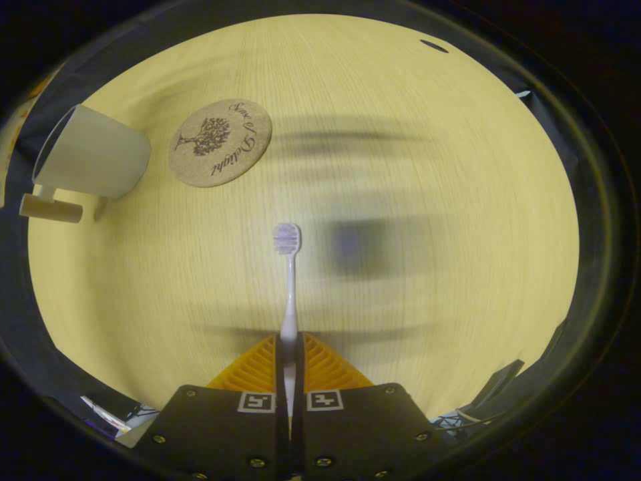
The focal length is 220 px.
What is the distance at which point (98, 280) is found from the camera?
11.7 centimetres

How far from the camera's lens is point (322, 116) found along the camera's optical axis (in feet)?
0.42

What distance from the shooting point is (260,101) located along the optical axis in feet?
0.42

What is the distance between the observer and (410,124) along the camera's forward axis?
12.8cm

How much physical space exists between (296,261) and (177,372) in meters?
0.14

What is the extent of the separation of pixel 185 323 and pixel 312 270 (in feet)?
0.31

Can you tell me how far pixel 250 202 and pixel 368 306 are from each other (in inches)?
3.78

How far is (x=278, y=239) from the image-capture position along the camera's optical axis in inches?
4.70

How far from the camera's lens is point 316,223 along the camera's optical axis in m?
0.12

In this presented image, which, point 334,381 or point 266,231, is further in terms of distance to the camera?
point 266,231

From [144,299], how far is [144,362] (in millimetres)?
73

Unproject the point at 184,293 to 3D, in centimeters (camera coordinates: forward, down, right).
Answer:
(11.8, 3.8, -8.7)

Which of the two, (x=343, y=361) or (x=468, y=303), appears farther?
(x=468, y=303)

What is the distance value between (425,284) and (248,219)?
0.11m

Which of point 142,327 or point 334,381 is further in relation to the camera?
point 142,327

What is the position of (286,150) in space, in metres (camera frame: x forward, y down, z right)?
(0.125, -0.064, -0.019)

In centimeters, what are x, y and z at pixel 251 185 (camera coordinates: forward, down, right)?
(12.3, -3.8, -4.0)

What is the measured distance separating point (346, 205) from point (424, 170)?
61 millimetres

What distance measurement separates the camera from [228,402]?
0.05 metres

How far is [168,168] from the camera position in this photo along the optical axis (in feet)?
0.41

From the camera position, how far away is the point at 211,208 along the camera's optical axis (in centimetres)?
12.2
